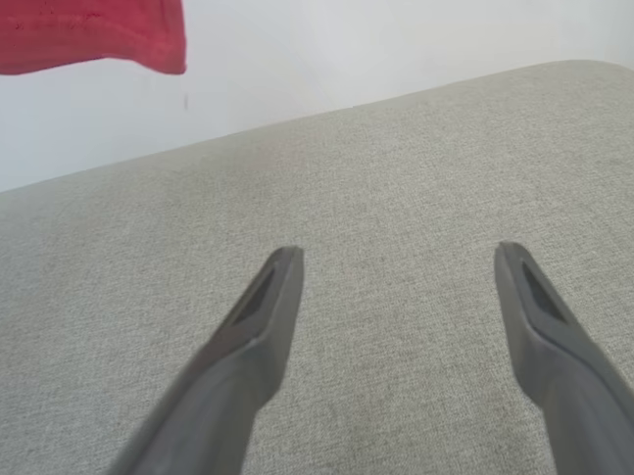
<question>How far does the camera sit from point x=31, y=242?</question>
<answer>Depth: 14.3 in.</answer>
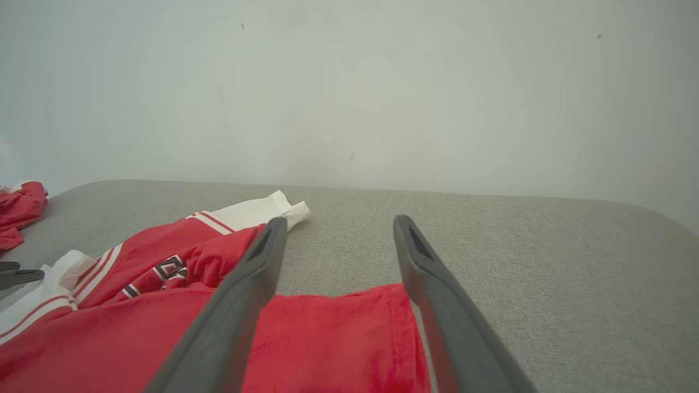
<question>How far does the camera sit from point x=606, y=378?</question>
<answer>Depth: 6.5 in.</answer>
